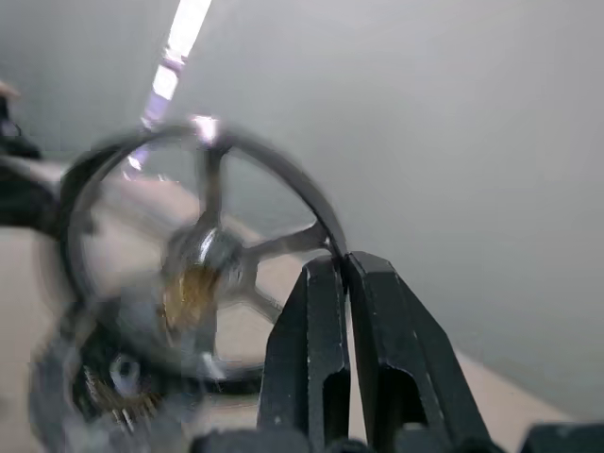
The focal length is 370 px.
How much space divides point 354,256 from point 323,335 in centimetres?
2.9

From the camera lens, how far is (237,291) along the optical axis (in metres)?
0.112

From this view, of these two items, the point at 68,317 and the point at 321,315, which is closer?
the point at 321,315

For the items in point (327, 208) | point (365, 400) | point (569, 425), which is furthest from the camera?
point (327, 208)

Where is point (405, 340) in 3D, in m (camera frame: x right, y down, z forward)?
(0.019, 0.020, 0.065)

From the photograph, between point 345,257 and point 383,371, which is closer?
point 383,371

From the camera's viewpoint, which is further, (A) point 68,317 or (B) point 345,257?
(A) point 68,317

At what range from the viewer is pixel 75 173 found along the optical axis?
101mm

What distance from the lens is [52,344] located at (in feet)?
0.555

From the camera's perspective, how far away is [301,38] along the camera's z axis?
2.622 feet

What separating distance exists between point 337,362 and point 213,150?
0.063 meters

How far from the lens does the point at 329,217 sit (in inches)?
3.84

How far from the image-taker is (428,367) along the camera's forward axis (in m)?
0.062

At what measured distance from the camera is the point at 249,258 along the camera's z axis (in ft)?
0.350

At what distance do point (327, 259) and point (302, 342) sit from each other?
1.08 inches

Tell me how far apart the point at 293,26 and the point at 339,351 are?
862mm

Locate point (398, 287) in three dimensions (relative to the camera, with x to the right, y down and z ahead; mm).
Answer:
(21, 13, 77)

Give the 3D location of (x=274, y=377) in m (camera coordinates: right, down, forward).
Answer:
(-0.004, 0.024, 0.060)

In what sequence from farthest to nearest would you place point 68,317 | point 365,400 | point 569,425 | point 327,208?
1. point 68,317
2. point 327,208
3. point 365,400
4. point 569,425

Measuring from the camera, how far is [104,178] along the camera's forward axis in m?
0.102

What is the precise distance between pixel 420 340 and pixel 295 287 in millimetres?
28

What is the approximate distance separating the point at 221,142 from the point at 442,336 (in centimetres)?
6.8

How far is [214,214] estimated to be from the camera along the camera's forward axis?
0.104 meters
